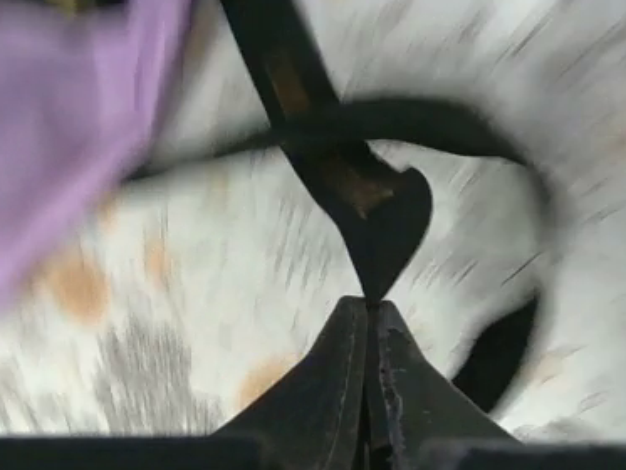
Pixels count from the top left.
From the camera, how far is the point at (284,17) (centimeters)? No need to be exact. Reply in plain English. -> The camera is separated from the point at (284,17) by 25 cm.
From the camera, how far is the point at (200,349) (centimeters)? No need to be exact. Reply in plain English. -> The camera is separated from the point at (200,349) by 29 cm.
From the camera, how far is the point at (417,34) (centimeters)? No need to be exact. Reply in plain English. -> The camera is separated from the point at (417,34) by 23 cm.
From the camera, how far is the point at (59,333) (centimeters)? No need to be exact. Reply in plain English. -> The camera is separated from the point at (59,333) by 32 cm.
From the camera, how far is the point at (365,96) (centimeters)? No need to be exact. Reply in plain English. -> The camera is separated from the point at (365,96) by 25 cm.
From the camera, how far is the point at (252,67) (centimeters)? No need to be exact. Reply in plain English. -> The camera is separated from the point at (252,67) by 26 cm.
